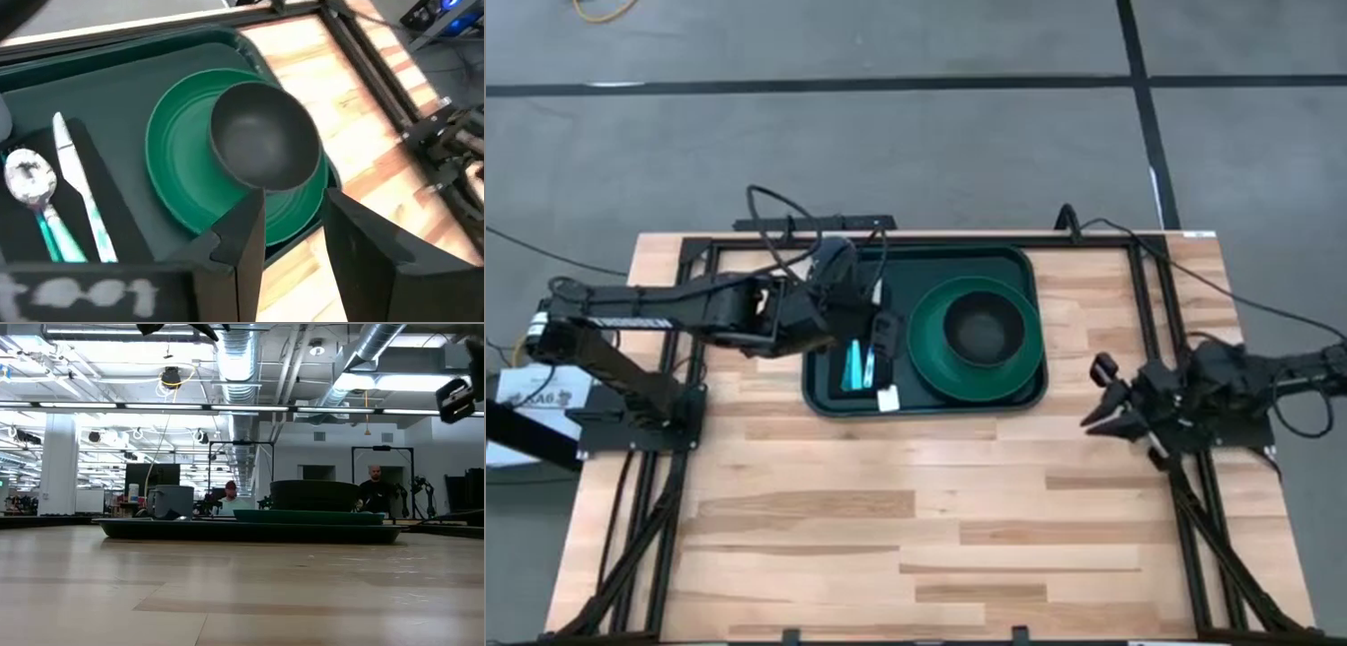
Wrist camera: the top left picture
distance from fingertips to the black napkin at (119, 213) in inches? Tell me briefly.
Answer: Around 12.9 in, I'd say.
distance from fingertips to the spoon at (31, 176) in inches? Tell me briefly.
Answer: Around 13.6 in, I'd say.
